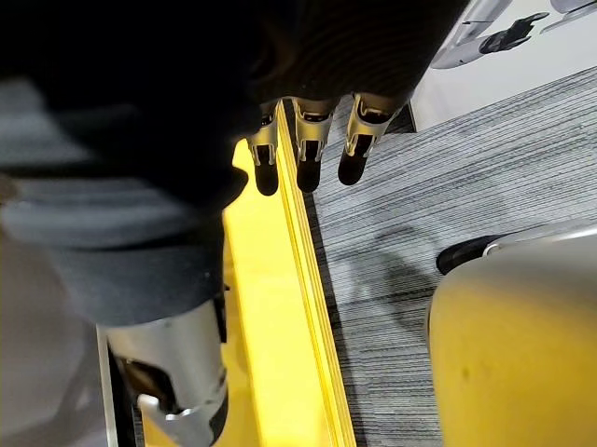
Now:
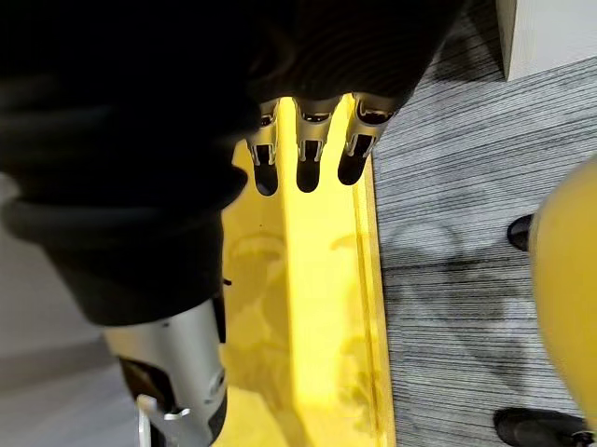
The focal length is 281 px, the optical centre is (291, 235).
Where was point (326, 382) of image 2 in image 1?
[289, 434]
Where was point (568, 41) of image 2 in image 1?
[458, 98]
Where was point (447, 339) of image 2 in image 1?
[403, 368]
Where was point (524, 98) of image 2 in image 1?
[432, 145]
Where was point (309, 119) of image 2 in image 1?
on the gripper
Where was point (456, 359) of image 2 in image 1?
[414, 387]
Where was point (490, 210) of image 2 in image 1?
[420, 244]
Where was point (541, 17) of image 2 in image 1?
[428, 85]
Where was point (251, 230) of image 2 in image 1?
hidden
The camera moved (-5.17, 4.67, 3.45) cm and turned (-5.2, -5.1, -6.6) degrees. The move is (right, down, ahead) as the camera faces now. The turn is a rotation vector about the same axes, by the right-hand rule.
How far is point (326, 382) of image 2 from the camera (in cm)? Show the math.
Same point in image 1: (289, 434)
Lens distortion: small
With the camera's turn undone = (289, 434) rotated by (5.2, 5.1, 6.6) degrees = (293, 398)
Shift in x = 293 - 326 = -33 px
Pixels from centre = 293 - 291 = 2 px
Depth = (focal length × move right - pixels from centre × move ahead) / shift = (281 × (-5.17) - 2 × 3.45) / (-33) = (-1452.77 - 6.9) / (-33) = -1459.67 / (-33) = 44.2 cm
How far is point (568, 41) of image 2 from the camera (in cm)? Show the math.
Same point in image 1: (458, 98)
Lens distortion: too large to triangulate
Depth by eye ≈ 39.3 cm
